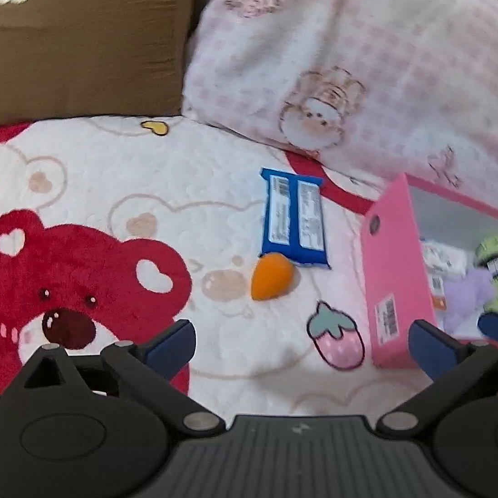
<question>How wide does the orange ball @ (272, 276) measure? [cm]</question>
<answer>I'd put it at 4.2 centimeters.</answer>
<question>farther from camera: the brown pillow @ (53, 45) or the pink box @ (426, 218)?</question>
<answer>It's the pink box.</answer>
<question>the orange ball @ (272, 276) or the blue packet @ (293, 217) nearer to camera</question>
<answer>Looks like the orange ball.</answer>
